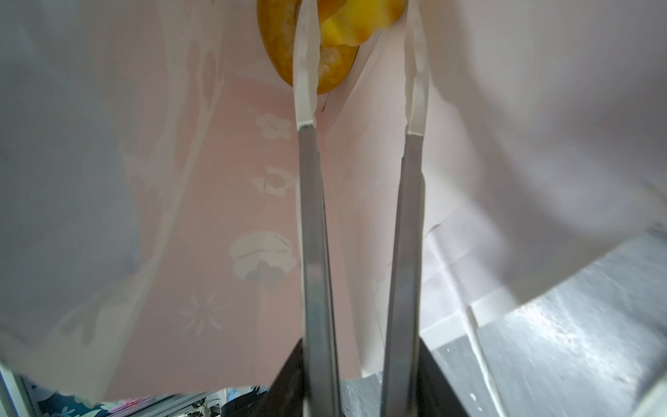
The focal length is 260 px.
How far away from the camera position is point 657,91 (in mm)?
90

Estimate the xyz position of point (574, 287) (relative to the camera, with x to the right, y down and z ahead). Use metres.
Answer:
(0.124, 0.038, 0.122)

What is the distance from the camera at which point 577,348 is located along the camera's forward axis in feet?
0.407

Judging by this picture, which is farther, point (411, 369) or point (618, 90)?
point (618, 90)

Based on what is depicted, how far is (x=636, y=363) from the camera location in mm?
105

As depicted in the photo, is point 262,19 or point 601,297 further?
point 262,19

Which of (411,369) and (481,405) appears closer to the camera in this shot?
(411,369)

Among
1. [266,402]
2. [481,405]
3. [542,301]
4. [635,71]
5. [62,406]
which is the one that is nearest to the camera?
[266,402]

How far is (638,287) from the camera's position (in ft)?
0.334

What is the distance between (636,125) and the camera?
0.096 meters

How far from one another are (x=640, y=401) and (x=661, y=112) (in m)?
0.113

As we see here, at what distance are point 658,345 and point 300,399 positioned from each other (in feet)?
0.491

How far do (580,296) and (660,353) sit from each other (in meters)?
0.031

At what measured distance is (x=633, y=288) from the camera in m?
0.103

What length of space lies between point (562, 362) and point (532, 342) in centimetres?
1.5

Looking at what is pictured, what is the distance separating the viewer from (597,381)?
0.389 ft

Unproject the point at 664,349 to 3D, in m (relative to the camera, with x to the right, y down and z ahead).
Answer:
(0.140, 0.056, 0.097)

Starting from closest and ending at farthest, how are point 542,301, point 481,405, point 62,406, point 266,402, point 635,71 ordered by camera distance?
point 266,402, point 635,71, point 542,301, point 481,405, point 62,406

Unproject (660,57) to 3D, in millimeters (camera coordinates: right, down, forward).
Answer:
(129, -56, 88)

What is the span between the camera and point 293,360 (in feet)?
0.271

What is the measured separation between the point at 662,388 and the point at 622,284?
1.51 inches

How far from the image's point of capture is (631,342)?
0.106m
